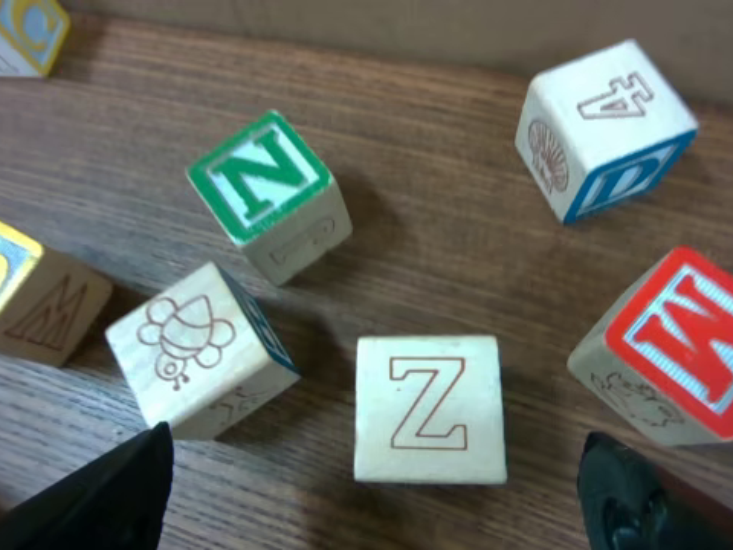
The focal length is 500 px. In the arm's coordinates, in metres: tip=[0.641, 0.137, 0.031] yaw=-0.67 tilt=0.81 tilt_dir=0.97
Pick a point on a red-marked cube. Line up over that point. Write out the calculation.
Red-marked cube: at (687, 353)
Spot straight below the gripper: (377, 457)
Offset right in the image: about 0.064 m
Offset up in the image: about 0.020 m
Image right, in the arm's axes = (cos(yaw), sin(yaw)) = (cos(-0.67), sin(-0.67)) = (0.784, -0.621)
Image up, in the arm's axes = (-sin(yaw), cos(yaw)) = (0.621, 0.784)
Move = offset right * image right + offset up * image up = 0.064 * (0.784, -0.621) + 0.020 * (0.621, 0.784) = (0.063, -0.024) m
Target = tip + move = (0.641, 0.137) + (0.063, -0.024) = (0.704, 0.113) m
Distance to move = sqrt(0.063^2 + (-0.024)^2) = 0.067 m
Already lined up (within 0.02 m)? 0.067 >= 0.02, so no
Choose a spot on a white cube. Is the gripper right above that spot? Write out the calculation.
White cube: at (605, 132)
Spot straight below the gripper: (377, 457)
Offset right in the image: about 0.057 m
Offset up in the image: about 0.077 m
Image right, in the arm's axes = (cos(yaw), sin(yaw)) = (cos(-0.67), sin(-0.67)) = (0.784, -0.621)
Image up, in the arm's axes = (-sin(yaw), cos(yaw)) = (0.621, 0.784)
Move = offset right * image right + offset up * image up = 0.057 * (0.784, -0.621) + 0.077 * (0.621, 0.784) = (0.093, 0.025) m
Target = tip + move = (0.641, 0.137) + (0.093, 0.025) = (0.734, 0.162) m
Distance to move = sqrt(0.093^2 + 0.025^2) = 0.096 m
Lined up (within 0.02 m)? 0.096 >= 0.02, so no
